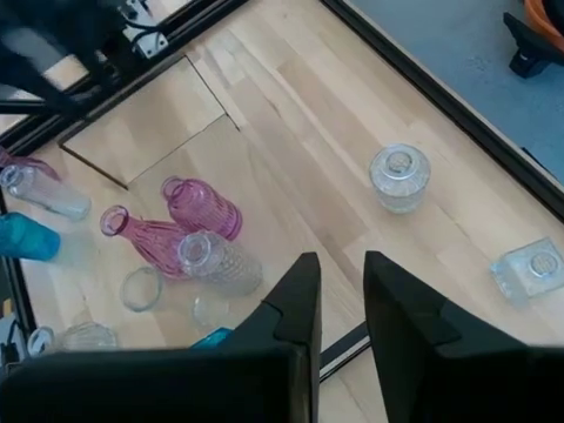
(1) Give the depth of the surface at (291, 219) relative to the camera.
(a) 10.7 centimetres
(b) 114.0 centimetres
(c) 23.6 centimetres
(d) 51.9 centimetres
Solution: d
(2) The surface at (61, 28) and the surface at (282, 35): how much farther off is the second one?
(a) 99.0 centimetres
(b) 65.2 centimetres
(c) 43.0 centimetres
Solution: c
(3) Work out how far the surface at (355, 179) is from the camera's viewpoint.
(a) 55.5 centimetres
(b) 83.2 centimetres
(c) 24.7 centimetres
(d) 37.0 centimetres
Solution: a
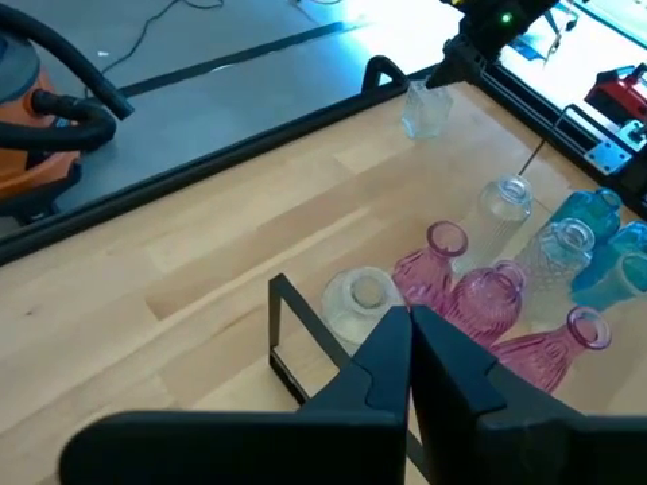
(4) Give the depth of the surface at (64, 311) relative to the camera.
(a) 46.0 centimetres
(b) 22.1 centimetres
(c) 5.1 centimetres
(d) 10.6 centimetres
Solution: a
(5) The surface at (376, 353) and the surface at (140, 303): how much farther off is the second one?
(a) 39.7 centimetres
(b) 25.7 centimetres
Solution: a
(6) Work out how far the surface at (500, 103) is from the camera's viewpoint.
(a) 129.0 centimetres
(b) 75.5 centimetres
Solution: b
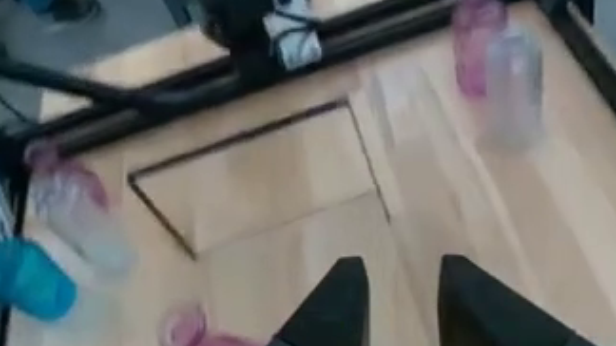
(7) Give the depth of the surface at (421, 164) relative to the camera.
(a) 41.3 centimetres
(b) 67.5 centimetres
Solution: b
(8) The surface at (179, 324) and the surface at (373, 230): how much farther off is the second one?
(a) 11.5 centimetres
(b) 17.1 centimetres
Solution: b
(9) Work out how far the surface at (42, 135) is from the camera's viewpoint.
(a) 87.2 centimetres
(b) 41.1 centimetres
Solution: a
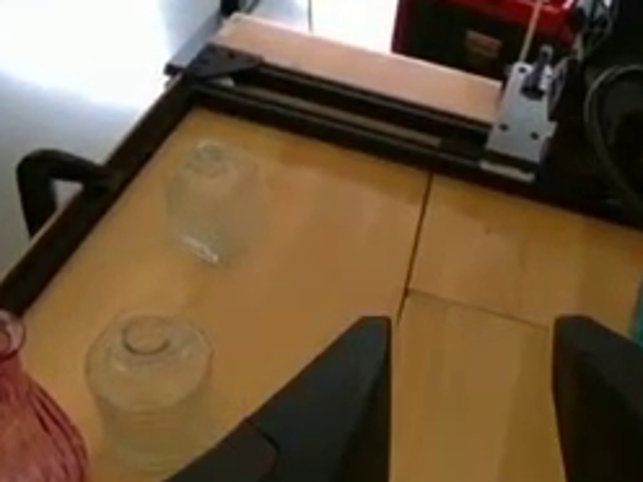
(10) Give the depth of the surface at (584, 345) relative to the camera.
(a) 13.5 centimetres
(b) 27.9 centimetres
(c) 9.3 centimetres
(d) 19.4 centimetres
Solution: c
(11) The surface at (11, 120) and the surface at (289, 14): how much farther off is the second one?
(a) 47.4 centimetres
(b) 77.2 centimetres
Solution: a
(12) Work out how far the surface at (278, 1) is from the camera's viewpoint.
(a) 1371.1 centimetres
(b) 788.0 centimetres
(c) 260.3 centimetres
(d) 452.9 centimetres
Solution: c
